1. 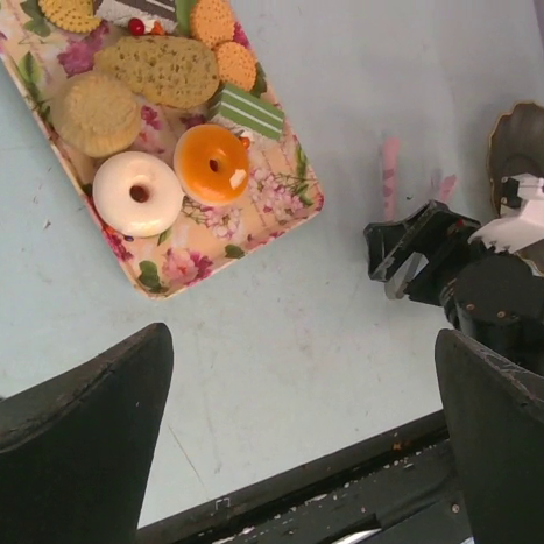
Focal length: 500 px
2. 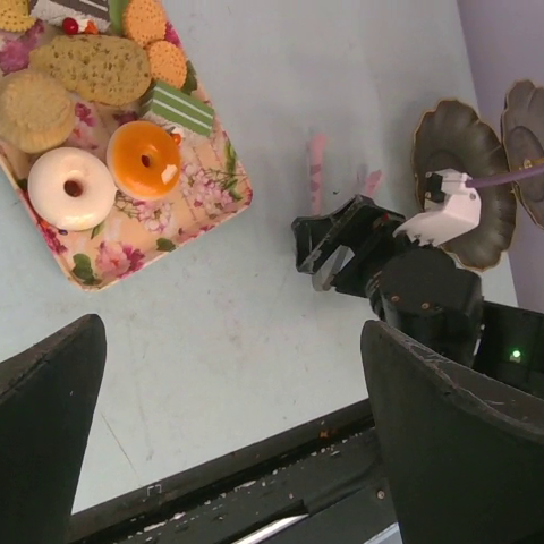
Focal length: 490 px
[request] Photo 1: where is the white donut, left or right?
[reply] left
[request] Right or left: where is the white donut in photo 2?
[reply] left
